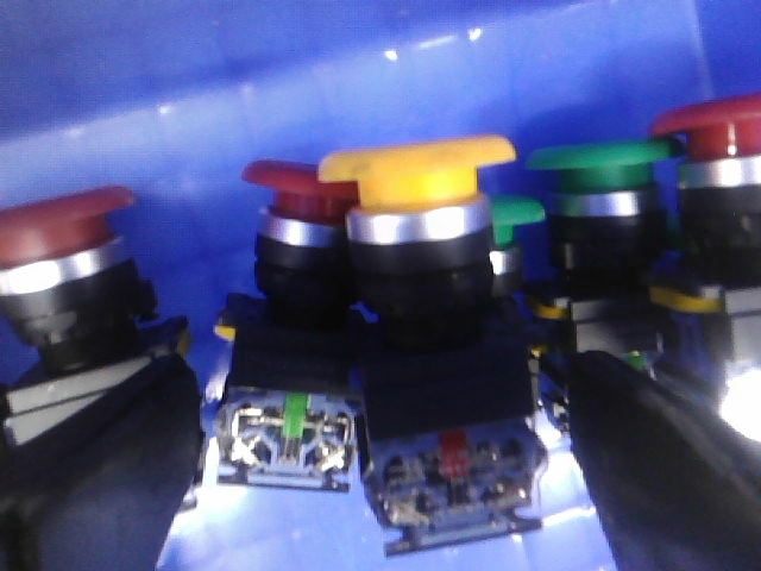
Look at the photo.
Query: For this image, determine the depth of the yellow button located at column 426, row 175. Give it in inches.
Result: Close to 4.6 inches.
Query: How far is the red button located at column 51, row 228 from the end effector fingertips in inches?
Result: About 3.2 inches straight-line.
Query: What planar nudge makes the fingers point straight at the yellow button located at column 426, row 175 in inches?
Result: Move 0.4 inches to the right and 1.8 inches up to align with the yellow button located at column 426, row 175.
